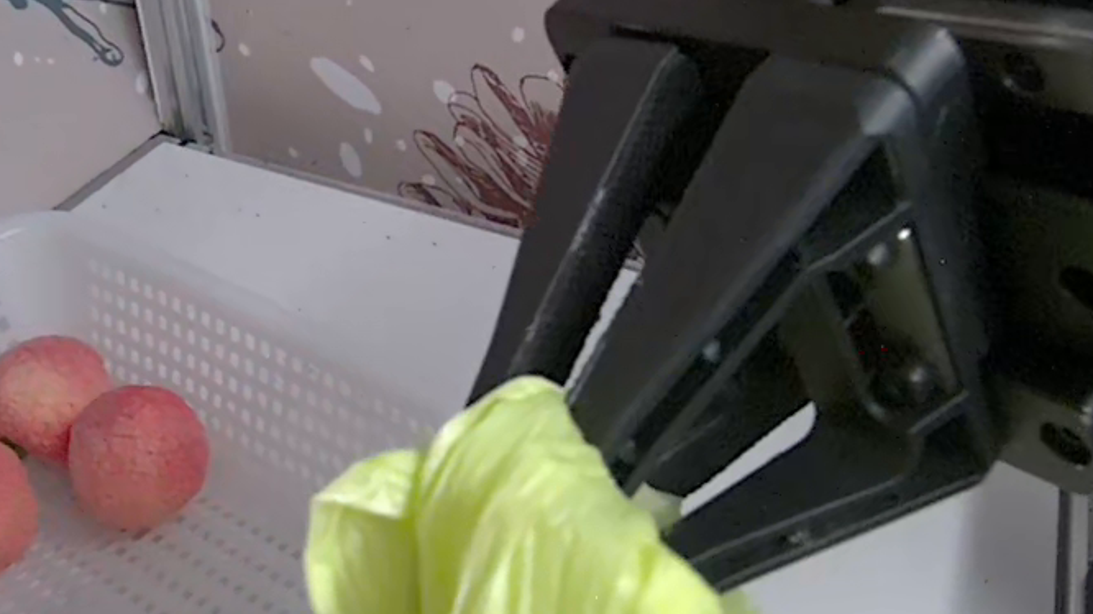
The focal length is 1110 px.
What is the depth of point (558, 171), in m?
0.157
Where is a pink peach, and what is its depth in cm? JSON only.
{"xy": [140, 447], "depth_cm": 55.0}
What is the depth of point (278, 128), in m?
0.948
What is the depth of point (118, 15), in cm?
89.6
